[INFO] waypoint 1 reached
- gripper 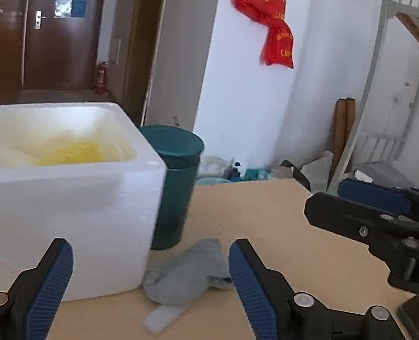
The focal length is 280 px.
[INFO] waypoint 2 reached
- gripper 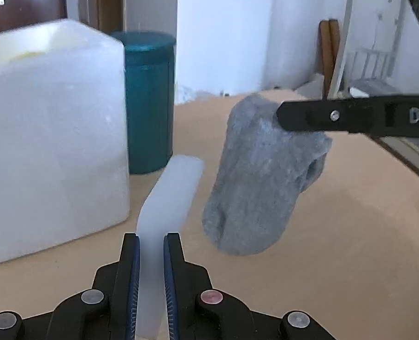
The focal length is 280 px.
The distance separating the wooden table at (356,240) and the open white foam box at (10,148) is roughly 0.323 metres.
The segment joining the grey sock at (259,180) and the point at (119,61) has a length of 0.113 metres.
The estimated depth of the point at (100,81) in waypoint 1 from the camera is 3.553 metres.
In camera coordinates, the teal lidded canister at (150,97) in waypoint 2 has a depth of 0.243 metres.
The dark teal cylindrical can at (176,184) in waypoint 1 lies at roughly 0.331 metres from the camera.
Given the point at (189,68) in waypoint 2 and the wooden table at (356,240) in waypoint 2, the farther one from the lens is the point at (189,68) in waypoint 2.
